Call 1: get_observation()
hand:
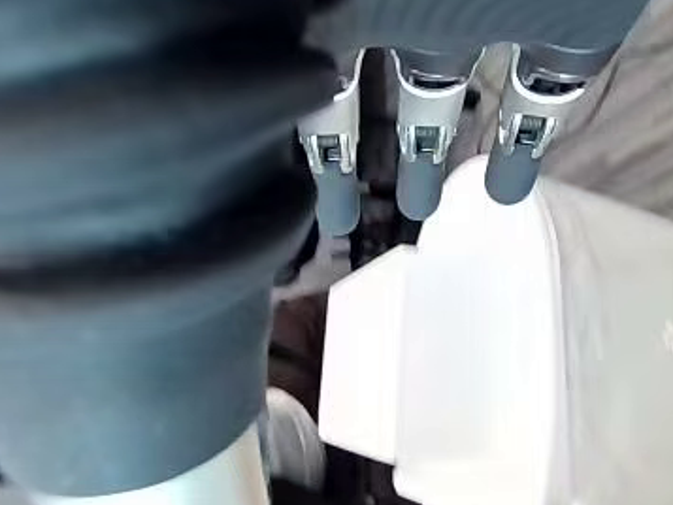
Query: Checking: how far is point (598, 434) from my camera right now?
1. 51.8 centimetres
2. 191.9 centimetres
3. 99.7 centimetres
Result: 1
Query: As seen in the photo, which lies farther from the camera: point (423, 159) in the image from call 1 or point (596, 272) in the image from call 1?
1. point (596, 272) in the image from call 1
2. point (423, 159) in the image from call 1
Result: 1
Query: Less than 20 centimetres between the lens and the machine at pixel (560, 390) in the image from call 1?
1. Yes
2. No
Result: 2
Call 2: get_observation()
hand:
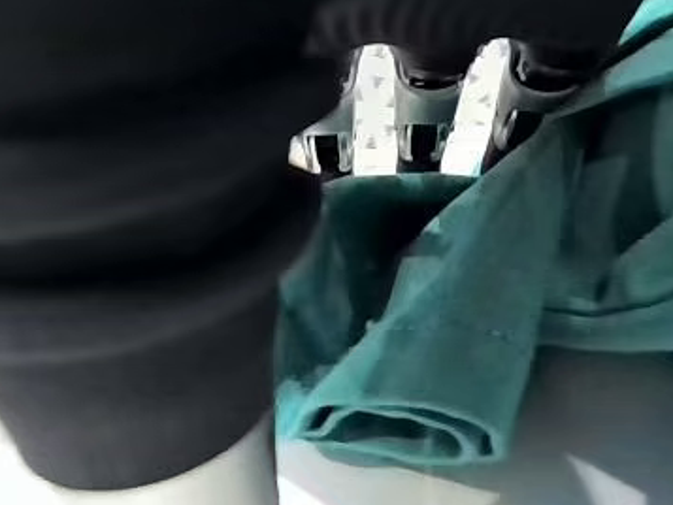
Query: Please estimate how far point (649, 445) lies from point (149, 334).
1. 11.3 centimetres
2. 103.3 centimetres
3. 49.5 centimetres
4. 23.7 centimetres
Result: 1
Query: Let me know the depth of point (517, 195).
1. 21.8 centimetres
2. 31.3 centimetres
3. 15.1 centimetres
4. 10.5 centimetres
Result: 4
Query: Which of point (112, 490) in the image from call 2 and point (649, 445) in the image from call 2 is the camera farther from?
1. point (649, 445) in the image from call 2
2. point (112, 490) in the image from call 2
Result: 1
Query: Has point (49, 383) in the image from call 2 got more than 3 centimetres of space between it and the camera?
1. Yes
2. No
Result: 1
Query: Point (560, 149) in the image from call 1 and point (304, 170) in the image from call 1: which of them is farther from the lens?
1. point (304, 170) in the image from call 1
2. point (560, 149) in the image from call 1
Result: 2
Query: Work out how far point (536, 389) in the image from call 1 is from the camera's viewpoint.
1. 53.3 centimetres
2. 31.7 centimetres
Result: 1
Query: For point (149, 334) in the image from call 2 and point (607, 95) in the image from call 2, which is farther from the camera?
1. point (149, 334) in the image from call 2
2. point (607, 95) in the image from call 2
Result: 2
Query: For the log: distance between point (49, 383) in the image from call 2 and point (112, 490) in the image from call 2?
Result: 1.6 centimetres
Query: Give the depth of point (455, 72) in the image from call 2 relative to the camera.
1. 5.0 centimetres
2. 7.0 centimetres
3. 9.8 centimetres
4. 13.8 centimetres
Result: 3
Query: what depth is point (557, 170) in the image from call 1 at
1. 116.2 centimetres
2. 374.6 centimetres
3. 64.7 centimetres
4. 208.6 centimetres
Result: 1
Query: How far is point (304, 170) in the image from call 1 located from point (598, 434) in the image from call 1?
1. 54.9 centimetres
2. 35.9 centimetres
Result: 1
